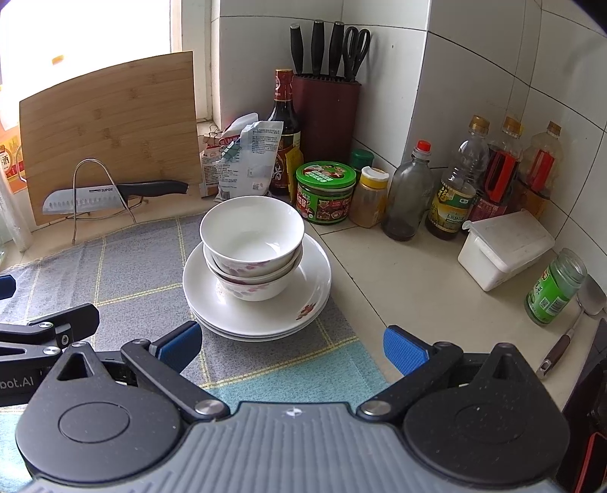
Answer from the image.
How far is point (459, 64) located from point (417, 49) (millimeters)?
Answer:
The distance is about 90 millimeters.
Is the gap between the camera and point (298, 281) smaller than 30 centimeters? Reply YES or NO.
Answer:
NO.
